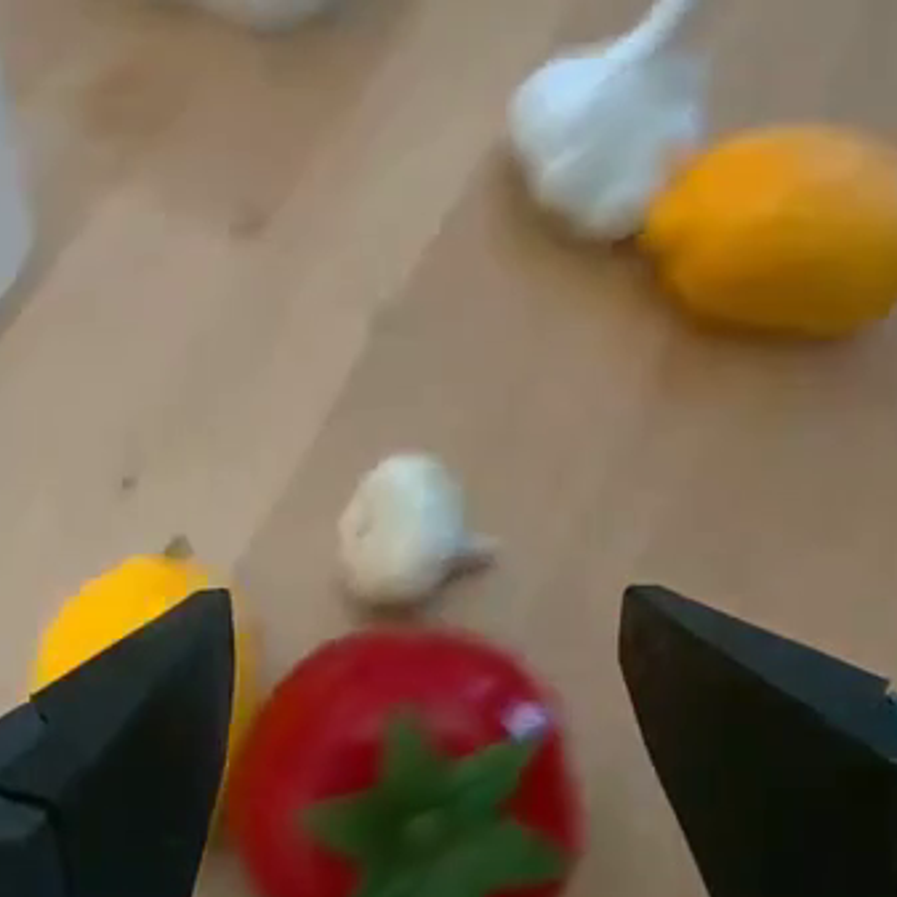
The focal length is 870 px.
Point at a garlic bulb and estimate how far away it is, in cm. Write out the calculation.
Location: (403, 528)
Endpoints: (340, 571), (462, 494)
Apparent size = sqrt((462 - 340)^2 + (571 - 494)^2) = 144 px
True size ≈ 3.5 cm
Depth = focal length * true size / apparent size = 870 * 3.5 / 144 = 21.1 cm
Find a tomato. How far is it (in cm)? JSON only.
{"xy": [403, 802], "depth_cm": 14.4}
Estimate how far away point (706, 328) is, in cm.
25.7
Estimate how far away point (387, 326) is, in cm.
25.2
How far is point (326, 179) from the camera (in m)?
0.270
